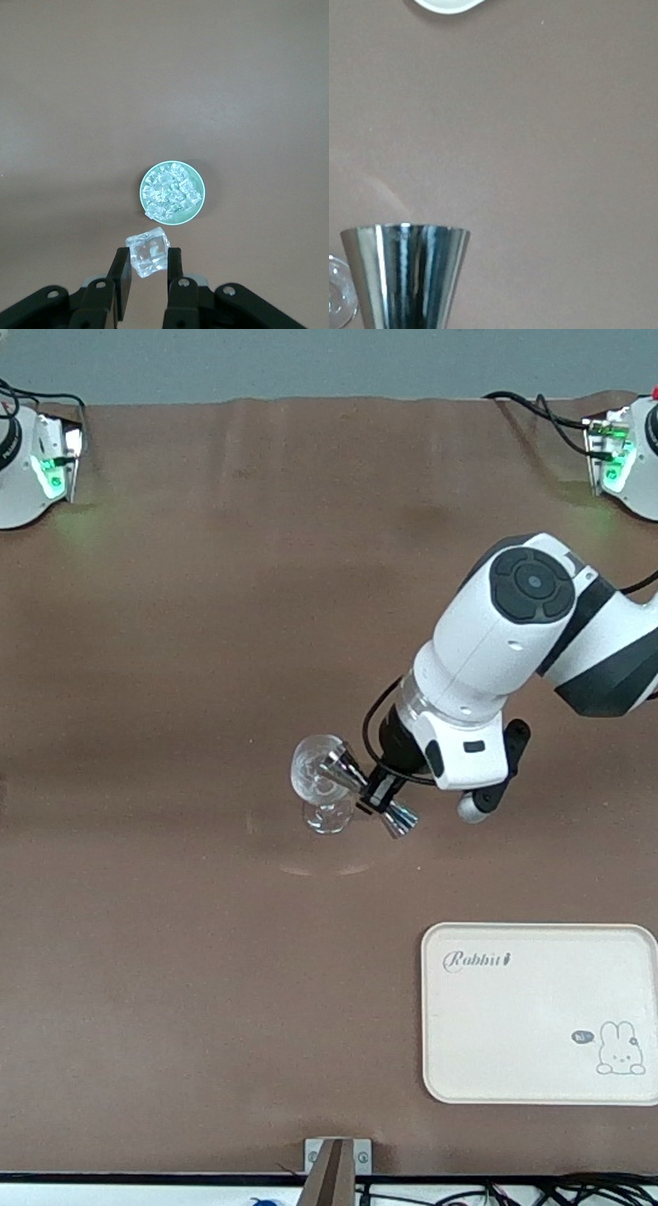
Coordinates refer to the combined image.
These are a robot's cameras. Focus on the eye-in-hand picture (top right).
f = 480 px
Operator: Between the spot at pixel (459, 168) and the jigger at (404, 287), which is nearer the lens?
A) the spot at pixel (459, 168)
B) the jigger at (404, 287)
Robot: B
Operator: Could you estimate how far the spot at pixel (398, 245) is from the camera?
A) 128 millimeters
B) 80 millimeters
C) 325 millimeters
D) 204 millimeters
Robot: A
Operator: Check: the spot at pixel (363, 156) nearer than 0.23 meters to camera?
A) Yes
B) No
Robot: B
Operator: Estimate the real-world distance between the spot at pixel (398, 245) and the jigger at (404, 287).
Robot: 12 millimeters.
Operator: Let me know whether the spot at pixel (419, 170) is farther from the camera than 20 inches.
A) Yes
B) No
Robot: B
